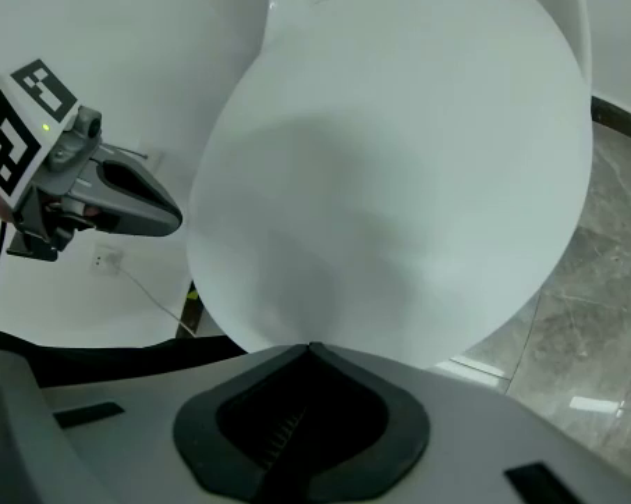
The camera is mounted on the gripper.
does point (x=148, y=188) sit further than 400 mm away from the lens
nope
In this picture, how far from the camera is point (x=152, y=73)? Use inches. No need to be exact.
Roughly 16 in.
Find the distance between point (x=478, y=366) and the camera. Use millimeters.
Its depth is about 385 mm.
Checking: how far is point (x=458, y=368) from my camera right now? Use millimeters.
It's about 410 mm away.
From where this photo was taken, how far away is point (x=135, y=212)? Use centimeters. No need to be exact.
It's roughly 14 cm from the lens.
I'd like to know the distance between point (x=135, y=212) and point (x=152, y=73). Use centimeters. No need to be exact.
Around 65 cm, point to point.
